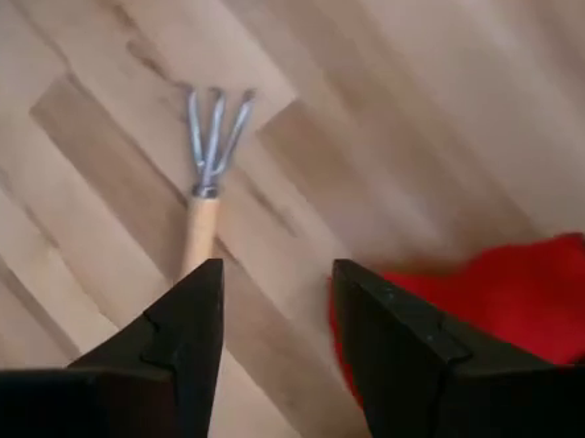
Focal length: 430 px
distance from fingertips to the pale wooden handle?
approximately 15.0 centimeters
